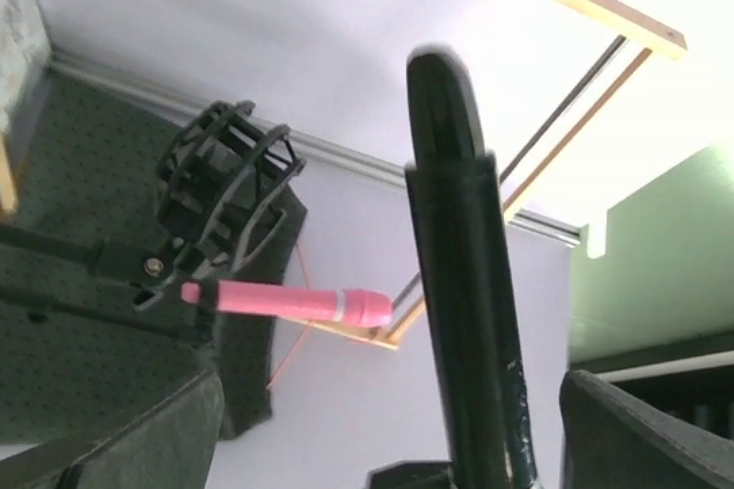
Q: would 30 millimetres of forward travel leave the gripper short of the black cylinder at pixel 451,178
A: yes
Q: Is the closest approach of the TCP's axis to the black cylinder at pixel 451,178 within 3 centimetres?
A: yes
